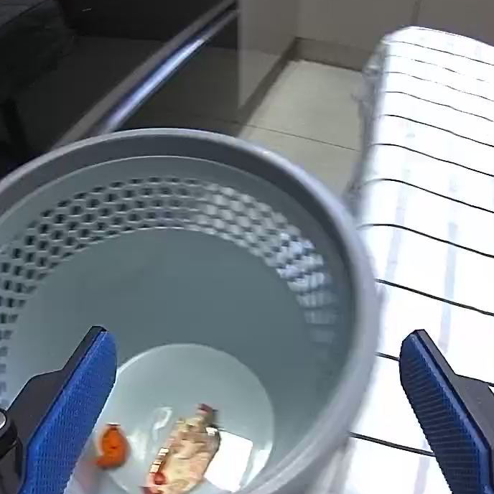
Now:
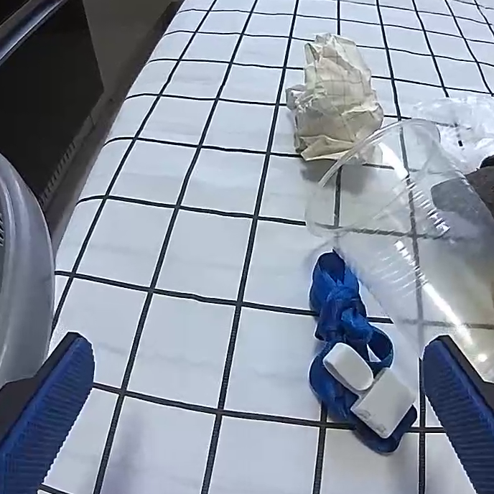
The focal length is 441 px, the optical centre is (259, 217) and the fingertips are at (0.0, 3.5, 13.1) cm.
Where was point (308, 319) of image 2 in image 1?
out of view
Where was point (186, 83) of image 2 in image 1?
[423, 143]
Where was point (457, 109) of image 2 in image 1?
out of view
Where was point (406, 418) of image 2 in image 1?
out of view
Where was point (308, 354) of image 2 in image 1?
out of view
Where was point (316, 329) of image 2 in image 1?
out of view
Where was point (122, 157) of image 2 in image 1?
[397, 196]
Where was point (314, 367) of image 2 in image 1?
out of view
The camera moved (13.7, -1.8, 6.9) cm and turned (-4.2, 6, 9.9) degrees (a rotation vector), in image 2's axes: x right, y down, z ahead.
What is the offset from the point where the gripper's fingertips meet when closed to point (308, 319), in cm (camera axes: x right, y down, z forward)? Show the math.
Same point in image 1: out of view, so can't triangulate
Estimated depth ≈ 17.8 cm
Right of the camera = (x - centre x) · depth / focal length = (308 - 259) · 17.8 / 441 = 2.0 cm
Down from the camera = (y - centre y) · depth / focal length = (319 - 217) · 17.8 / 441 = 4.1 cm
From the fingertips = (right, down, depth) - fingertips = (2.0, 4.1, 17.8) - (0.0, 3.5, 13.1) = (2.0, 0.6, 4.7) cm
Is that point where the fingertips would close? no
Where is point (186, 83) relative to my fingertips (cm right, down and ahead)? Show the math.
Same point in image 1: (423, 143)
Lens distortion: too large to triangulate
Estimated depth ≈ 28.8 cm
Right of the camera ≈ -5.0 cm
Down from the camera ≈ -9.1 cm
From the fingertips = (right, down, depth) - fingertips = (-5.0, -9.1, 28.8) - (0.0, 3.5, 13.1) = (-5.0, -12.6, 15.7) cm
Is that point where the fingertips would close? no
